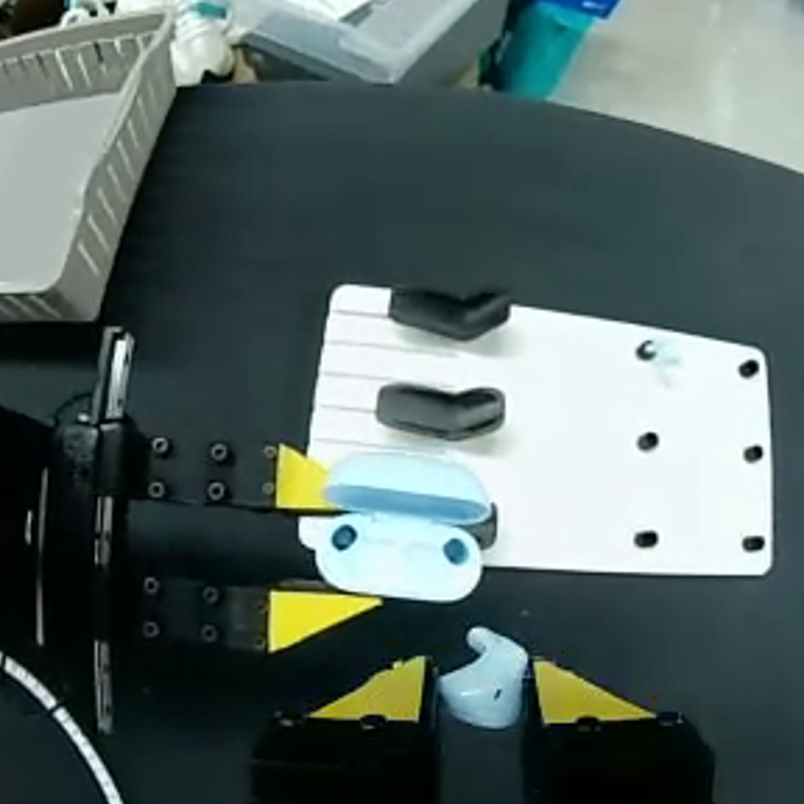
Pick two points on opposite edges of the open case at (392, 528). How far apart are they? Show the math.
True size ≈ 4.3 cm
Edges: (385, 596), (402, 452)
Size in the image = √((402 − 385)² + (596 − 452)²) = 145 px
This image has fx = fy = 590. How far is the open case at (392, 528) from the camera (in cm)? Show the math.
Depth = focal length × true size ÷ size in the image = 590 × 4.3 ÷ 145 = 17.5 cm
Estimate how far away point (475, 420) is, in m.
0.310
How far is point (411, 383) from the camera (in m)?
0.341
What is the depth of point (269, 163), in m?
0.368
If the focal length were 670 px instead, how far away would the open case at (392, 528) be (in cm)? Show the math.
Depth = focal length × true size ÷ size in the image = 670 × 4.3 ÷ 145 = 19.9 cm
